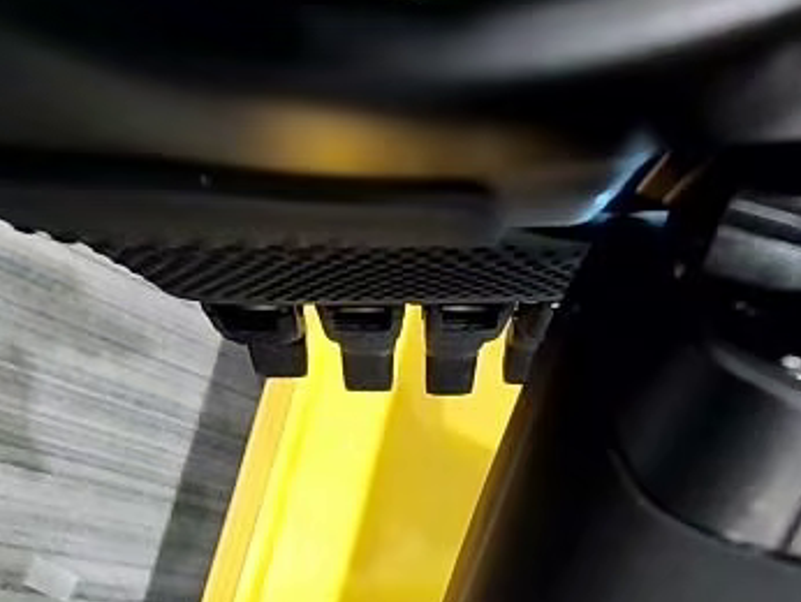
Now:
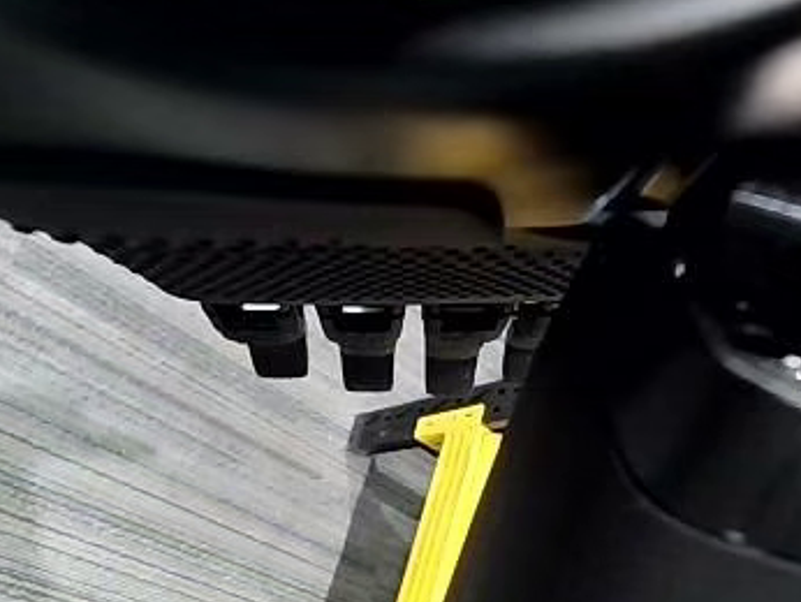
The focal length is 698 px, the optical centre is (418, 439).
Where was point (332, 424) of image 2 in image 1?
hidden
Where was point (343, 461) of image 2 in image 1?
hidden
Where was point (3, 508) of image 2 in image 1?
out of view
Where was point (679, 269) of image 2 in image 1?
on the gripper
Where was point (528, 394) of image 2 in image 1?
on the gripper
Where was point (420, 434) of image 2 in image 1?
hidden
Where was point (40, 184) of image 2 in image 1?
on the gripper
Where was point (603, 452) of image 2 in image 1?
on the gripper
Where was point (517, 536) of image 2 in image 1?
on the gripper
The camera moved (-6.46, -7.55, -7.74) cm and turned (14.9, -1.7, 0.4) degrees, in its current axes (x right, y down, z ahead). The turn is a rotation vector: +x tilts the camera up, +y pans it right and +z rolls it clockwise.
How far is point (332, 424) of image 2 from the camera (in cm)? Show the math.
Match in image 1: hidden, so can't triangulate
Depth ≈ 76.5 cm
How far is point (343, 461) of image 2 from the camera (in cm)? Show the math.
Match in image 1: hidden, so can't triangulate
Depth ≈ 76.9 cm
